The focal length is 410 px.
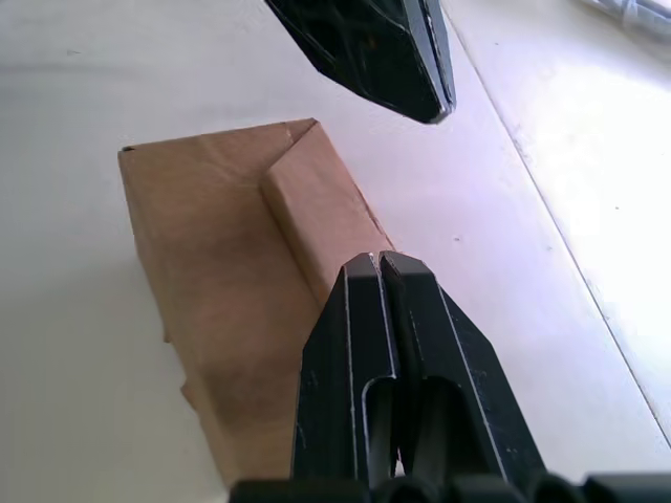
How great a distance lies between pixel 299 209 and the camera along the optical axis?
0.371 ft

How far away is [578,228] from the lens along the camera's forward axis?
236 mm

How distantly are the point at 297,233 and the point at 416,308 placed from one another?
5.0cm

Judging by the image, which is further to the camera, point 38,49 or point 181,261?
point 38,49

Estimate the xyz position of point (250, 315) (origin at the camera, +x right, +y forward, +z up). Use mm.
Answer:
(-20, 103, -18)

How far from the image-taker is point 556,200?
0.244m

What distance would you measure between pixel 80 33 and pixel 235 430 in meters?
0.224

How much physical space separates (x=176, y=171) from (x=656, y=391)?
0.764 ft

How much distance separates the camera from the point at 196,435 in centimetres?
14.1

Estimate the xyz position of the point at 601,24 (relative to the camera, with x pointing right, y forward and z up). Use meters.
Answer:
(0.239, 0.362, 0.195)

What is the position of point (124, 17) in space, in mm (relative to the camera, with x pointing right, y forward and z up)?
(-115, 228, 126)

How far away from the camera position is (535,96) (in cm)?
29.0

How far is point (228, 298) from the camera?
0.350 ft

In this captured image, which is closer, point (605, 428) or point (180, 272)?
point (180, 272)

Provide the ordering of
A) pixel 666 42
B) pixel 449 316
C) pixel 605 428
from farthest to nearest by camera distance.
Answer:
1. pixel 666 42
2. pixel 605 428
3. pixel 449 316

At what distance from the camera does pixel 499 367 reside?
0.206 feet

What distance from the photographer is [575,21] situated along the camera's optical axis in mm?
355

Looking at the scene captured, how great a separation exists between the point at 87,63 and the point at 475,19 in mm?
274

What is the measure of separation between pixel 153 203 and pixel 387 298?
7.2 cm

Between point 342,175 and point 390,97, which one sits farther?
point 342,175

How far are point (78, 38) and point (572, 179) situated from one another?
0.293m

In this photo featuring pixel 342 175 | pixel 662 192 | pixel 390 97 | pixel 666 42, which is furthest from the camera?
pixel 666 42

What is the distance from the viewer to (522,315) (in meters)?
0.200
